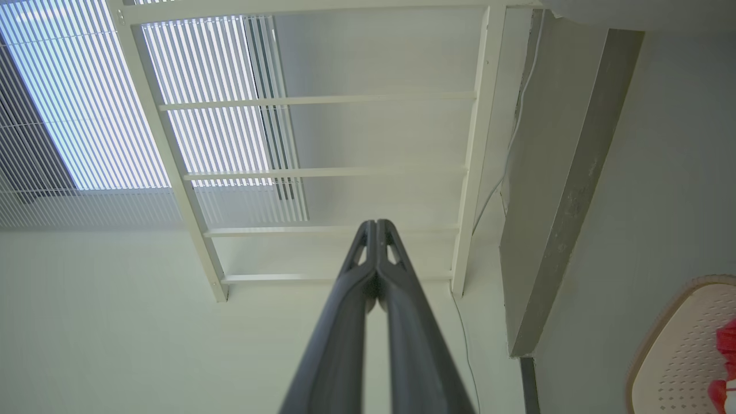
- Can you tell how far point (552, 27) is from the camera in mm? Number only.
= 654
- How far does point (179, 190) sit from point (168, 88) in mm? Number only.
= 313
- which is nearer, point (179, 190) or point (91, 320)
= point (179, 190)
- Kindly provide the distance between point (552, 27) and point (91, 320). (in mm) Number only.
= 1744
